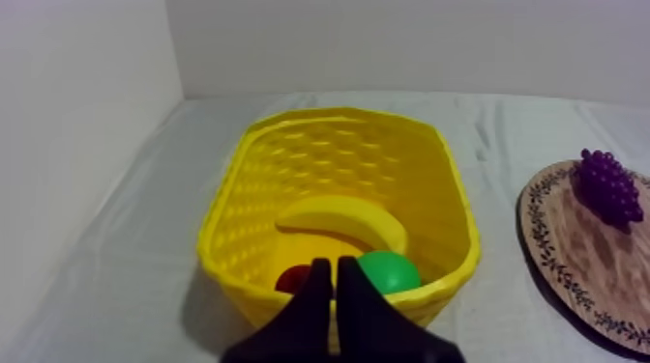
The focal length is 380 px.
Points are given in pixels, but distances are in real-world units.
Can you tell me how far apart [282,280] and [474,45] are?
566mm

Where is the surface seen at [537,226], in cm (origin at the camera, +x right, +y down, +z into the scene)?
(23.9, 4.7, 37.0)

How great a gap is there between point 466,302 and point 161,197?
407mm

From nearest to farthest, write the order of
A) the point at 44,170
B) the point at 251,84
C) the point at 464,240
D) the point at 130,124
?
the point at 464,240
the point at 44,170
the point at 130,124
the point at 251,84

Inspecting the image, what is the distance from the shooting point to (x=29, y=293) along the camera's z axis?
1.043 feet

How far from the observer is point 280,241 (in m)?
0.392

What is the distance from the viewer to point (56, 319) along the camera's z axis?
319 millimetres

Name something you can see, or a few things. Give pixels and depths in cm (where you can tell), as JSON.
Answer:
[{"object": "small red fruit", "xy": [290, 281]}, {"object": "banana", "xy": [340, 217], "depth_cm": 38.6}, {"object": "green fruit", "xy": [390, 271]}]

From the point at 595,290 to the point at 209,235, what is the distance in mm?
366

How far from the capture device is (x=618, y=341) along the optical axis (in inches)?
9.30

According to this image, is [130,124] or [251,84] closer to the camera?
[130,124]

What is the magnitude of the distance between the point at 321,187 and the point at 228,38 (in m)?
0.422

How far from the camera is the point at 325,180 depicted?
0.416 m

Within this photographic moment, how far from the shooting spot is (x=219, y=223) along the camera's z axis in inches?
10.96

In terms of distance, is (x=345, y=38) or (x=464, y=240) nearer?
(x=464, y=240)

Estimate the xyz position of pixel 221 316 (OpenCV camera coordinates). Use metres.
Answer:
(-0.096, 0.123, 0.326)

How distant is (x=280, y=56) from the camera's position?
0.685 meters

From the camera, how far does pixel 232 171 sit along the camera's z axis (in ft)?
1.067
